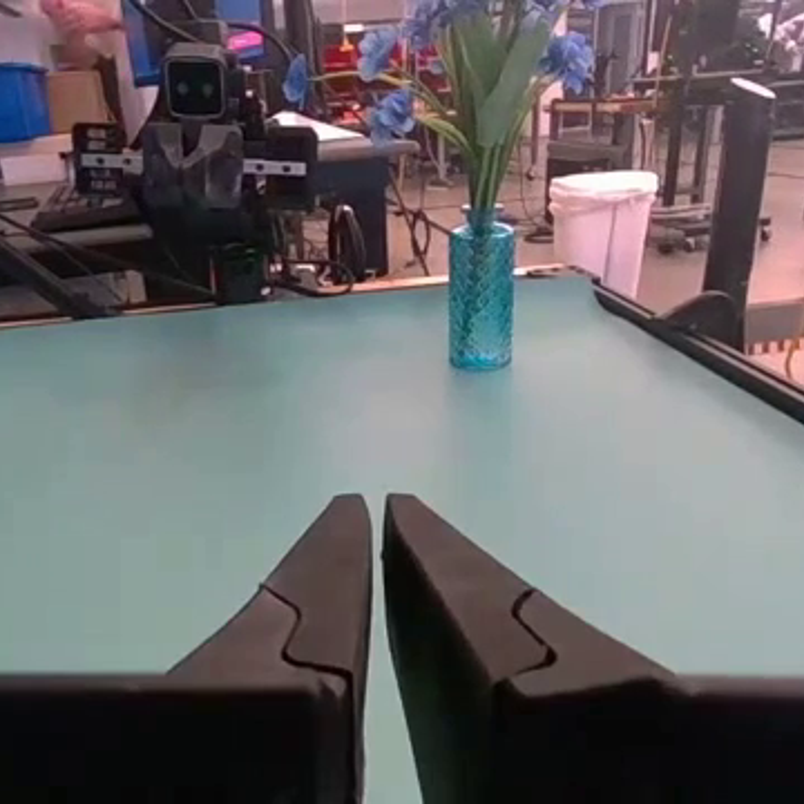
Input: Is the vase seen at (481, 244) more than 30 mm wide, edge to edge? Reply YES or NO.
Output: YES
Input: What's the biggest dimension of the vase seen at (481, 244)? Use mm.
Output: 119
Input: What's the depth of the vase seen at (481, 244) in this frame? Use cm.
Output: 53.7
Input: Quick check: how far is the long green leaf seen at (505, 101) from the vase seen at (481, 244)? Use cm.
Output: 9.9
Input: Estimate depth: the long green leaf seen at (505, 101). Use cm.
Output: 49.7
